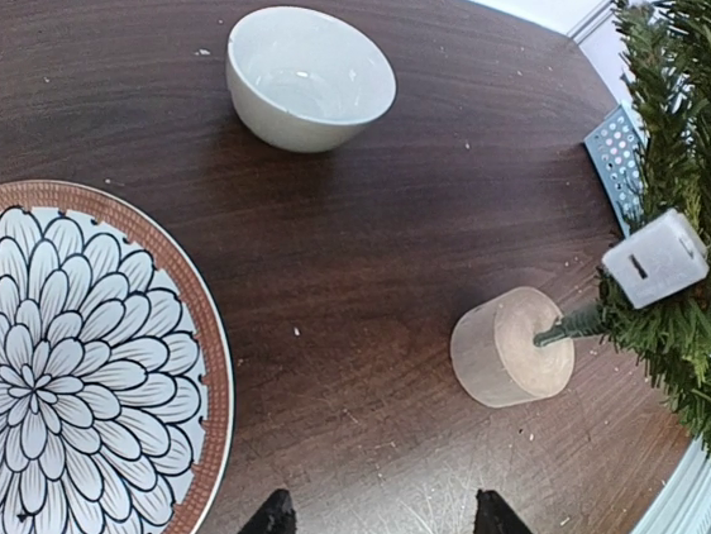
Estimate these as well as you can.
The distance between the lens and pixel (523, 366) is 252 mm.
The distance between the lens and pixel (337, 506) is 214 mm.
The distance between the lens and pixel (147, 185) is 244 mm.
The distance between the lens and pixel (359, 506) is 219 mm.
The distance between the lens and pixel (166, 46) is 291 mm.
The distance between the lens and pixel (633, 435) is 339 mm.
